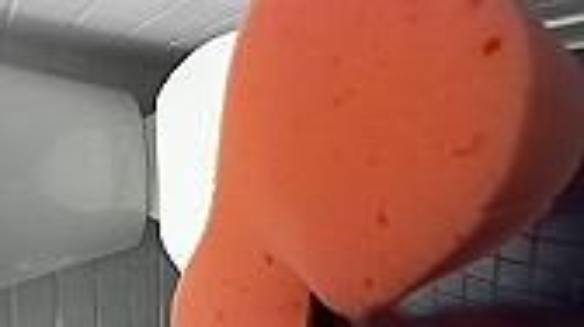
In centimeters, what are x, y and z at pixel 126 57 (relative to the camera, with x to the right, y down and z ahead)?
(-36.6, -25.4, 70.5)

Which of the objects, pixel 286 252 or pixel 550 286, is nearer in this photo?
pixel 286 252

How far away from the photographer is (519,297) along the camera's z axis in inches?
21.43

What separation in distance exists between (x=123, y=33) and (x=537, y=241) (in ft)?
2.71

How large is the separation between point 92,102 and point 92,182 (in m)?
0.15

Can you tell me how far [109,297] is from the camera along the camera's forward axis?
0.77 meters

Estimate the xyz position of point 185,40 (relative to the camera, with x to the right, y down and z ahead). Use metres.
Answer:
(-0.187, -0.242, 0.580)

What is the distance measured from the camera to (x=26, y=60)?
0.60 metres

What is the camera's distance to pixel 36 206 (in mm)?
495

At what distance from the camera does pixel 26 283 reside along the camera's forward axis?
25.55 inches

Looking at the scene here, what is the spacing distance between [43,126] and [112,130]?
106mm

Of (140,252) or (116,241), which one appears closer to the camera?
(116,241)

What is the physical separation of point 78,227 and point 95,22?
0.36 m

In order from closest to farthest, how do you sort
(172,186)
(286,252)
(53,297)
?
(286,252) → (172,186) → (53,297)

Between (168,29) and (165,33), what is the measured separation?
0.02m

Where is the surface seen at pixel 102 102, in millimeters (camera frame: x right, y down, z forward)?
(-348, -122, 580)

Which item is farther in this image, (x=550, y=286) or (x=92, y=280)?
(x=92, y=280)

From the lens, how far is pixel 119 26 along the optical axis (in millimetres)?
513

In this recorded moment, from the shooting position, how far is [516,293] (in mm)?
549

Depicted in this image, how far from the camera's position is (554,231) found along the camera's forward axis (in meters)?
0.51

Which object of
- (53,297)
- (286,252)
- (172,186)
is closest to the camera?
(286,252)

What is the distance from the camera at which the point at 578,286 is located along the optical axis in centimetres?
48.8

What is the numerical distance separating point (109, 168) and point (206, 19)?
1.077 feet
